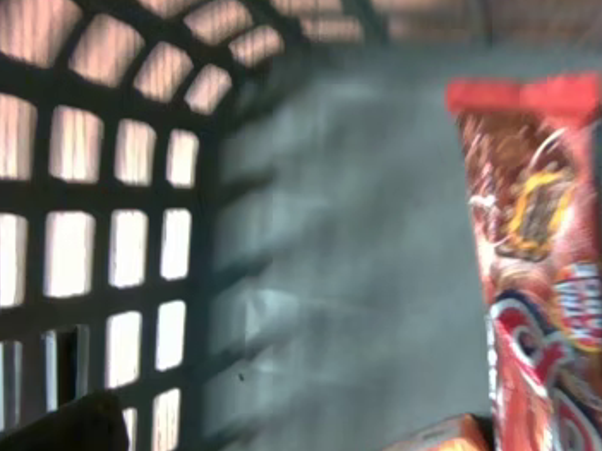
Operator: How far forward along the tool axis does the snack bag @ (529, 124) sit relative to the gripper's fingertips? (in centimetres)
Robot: Roughly 10.6 centimetres.
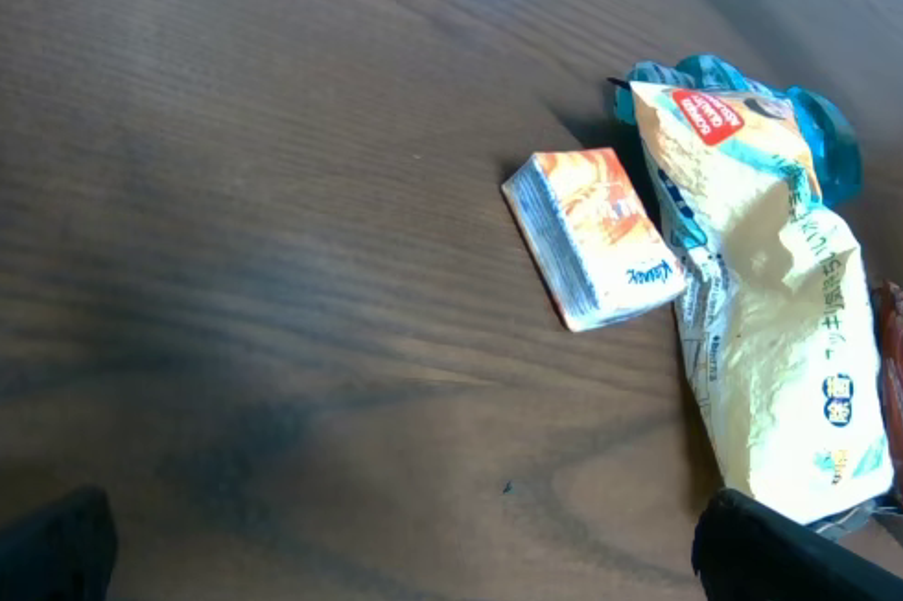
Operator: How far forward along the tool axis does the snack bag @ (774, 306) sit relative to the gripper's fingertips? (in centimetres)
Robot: Roughly 14.8 centimetres.
